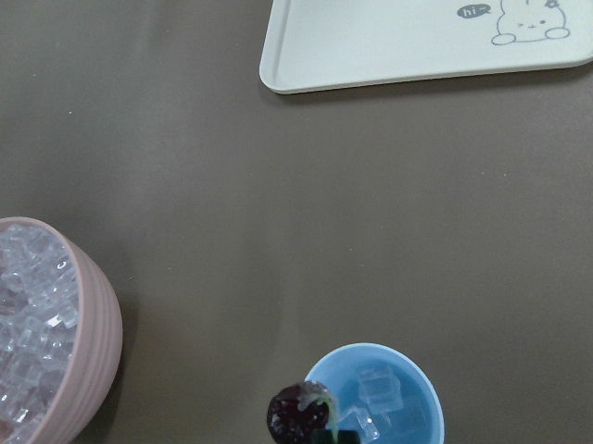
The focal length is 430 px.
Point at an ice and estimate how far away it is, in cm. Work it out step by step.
Location: (380, 388)
Endpoints: (359, 392), (400, 387)
Apparent size = √((400 - 359)² + (392 - 387)²) = 41 px
True size ≈ 2.6 cm
Distance = focal length × true size / apparent size = 430 × 2.6 / 41 = 27.3 cm
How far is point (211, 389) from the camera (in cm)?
33.8
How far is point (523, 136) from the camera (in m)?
0.335
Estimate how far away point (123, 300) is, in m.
0.398
